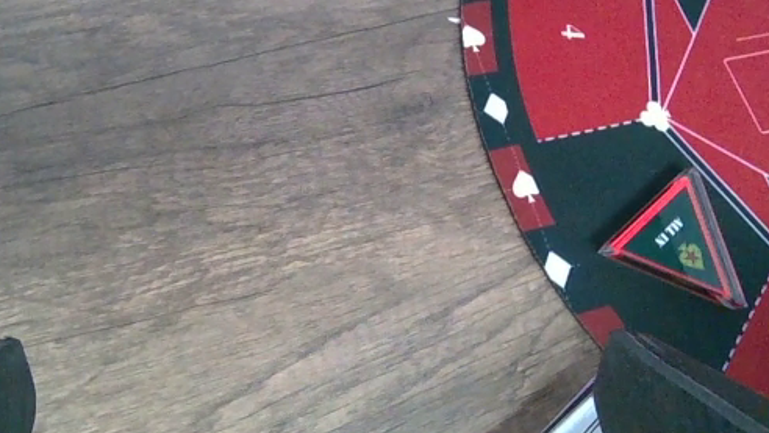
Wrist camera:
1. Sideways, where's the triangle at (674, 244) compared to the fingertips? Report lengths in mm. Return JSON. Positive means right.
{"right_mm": 174}
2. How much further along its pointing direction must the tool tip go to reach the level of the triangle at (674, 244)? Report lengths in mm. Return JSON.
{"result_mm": 174}
